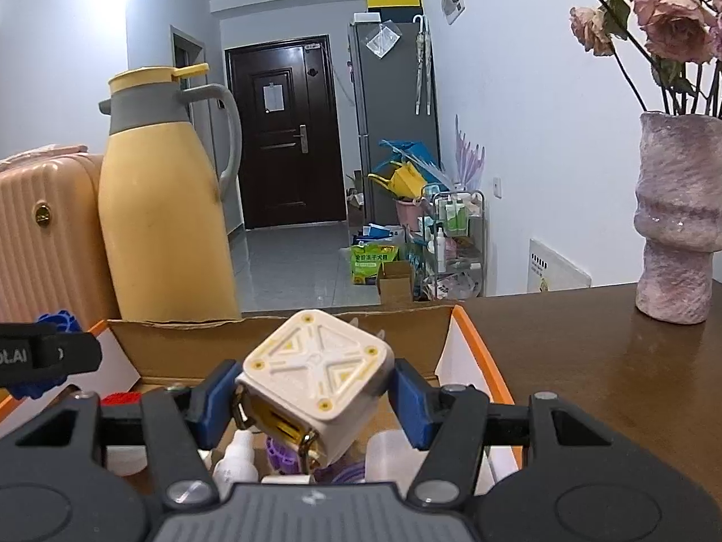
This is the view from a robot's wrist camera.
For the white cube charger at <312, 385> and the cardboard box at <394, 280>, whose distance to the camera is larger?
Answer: The cardboard box
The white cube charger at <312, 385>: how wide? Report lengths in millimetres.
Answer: Approximately 41 mm
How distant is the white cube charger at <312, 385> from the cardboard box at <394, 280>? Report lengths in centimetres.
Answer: Approximately 197.9 cm
